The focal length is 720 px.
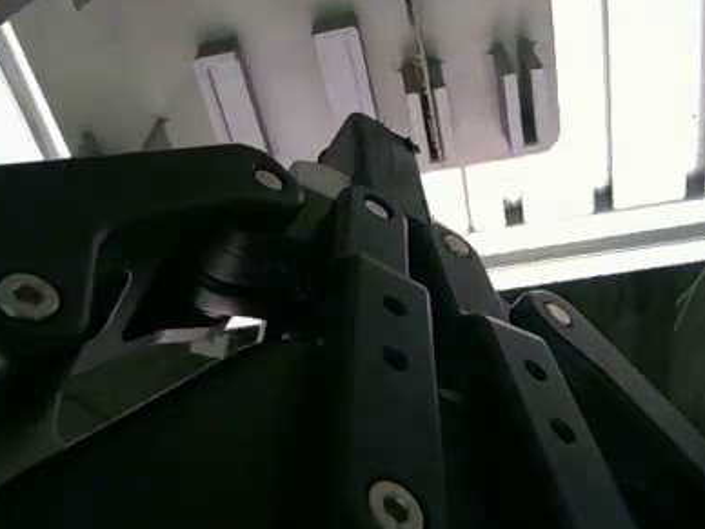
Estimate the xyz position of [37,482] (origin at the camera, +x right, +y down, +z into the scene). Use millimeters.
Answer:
(-27, 19, 62)

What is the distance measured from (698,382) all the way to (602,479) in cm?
160.4

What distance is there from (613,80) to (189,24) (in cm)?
17.2

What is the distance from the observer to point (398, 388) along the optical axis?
0.08m

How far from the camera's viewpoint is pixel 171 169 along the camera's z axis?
10.4cm

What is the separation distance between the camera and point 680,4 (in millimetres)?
272

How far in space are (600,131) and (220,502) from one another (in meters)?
0.28

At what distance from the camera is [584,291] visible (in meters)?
1.39

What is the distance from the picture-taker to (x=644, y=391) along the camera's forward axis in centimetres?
11.4

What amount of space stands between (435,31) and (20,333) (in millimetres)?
233

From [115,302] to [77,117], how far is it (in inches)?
8.91

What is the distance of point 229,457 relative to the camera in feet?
0.24

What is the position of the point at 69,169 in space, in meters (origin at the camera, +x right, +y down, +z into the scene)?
(-0.037, -0.012, 0.092)

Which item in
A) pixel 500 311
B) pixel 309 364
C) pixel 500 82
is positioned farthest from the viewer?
pixel 500 82

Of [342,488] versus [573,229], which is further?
[573,229]

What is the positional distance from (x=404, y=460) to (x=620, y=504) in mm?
26

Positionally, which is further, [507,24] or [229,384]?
[507,24]

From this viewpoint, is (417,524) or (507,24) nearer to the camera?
(417,524)

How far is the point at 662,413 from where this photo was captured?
111 mm

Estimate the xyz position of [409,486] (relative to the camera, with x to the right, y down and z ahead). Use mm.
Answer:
(5, 21, 71)

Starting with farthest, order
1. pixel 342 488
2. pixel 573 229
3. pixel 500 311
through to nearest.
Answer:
pixel 573 229
pixel 500 311
pixel 342 488

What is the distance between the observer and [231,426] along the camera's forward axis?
77mm

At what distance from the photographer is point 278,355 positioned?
9.0 centimetres
